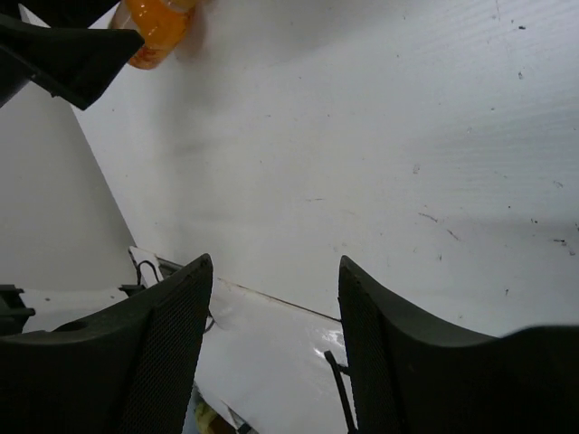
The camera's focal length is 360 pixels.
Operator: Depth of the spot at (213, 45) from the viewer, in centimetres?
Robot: Roughly 37.0 centimetres
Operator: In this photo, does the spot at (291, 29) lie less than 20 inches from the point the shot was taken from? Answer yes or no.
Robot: Yes
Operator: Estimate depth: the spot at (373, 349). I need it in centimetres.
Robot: Roughly 8.3 centimetres
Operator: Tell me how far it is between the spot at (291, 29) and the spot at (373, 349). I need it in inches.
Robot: Roughly 11.1 inches
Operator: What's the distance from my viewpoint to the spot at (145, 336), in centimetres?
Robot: Roughly 8.0 centimetres
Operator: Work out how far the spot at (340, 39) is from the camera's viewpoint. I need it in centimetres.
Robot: Roughly 26.4 centimetres
